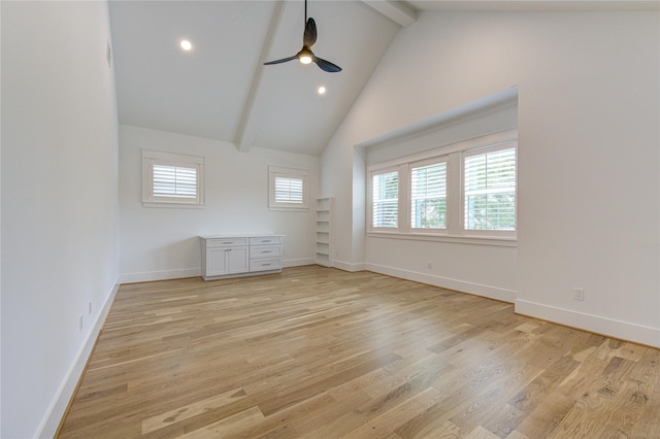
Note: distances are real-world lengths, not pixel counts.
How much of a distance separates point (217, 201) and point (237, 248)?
116cm

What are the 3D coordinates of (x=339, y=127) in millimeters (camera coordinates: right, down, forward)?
(221, -2079, 6391)

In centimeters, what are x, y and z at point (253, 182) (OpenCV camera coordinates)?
(-169, -81, 624)

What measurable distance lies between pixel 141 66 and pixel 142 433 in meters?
4.71

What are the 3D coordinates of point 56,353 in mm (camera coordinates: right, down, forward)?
(-1550, 762, 1605)

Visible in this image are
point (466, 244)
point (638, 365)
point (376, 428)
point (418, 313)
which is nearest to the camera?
point (376, 428)

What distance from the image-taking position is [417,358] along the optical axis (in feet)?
7.41

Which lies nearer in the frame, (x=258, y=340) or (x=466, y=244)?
(x=258, y=340)

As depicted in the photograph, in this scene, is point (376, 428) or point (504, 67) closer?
point (376, 428)

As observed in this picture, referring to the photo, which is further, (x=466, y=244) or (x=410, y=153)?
(x=410, y=153)

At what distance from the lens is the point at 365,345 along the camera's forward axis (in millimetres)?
2484

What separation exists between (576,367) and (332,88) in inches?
207

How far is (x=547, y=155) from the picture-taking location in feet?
10.2

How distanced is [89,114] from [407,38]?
4.62m

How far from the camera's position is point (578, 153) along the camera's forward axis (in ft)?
9.53

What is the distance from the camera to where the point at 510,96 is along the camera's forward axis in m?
3.65

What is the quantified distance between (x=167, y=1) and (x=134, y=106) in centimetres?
183

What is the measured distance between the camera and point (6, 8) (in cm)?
107

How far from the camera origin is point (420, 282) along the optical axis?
492cm

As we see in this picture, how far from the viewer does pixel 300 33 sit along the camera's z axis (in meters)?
4.40

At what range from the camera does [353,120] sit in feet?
19.7

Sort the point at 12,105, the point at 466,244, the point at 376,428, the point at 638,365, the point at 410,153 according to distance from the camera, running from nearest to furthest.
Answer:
1. the point at 12,105
2. the point at 376,428
3. the point at 638,365
4. the point at 466,244
5. the point at 410,153

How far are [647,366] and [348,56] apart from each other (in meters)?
5.33
